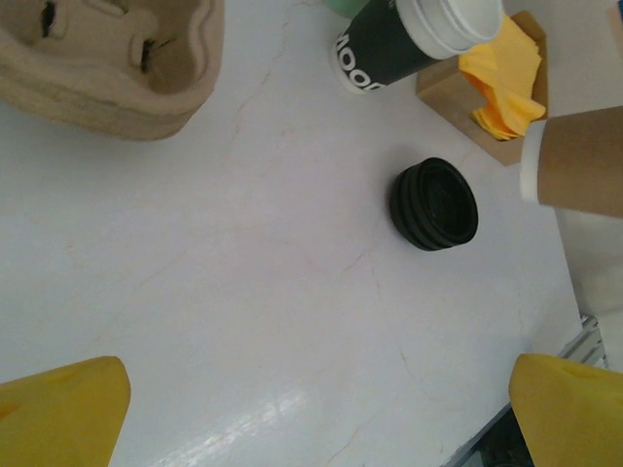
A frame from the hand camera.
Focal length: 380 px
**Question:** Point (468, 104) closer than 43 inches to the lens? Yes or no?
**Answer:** Yes

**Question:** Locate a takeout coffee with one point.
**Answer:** (404, 39)

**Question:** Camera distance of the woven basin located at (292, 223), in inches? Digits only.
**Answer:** No woven basin visible

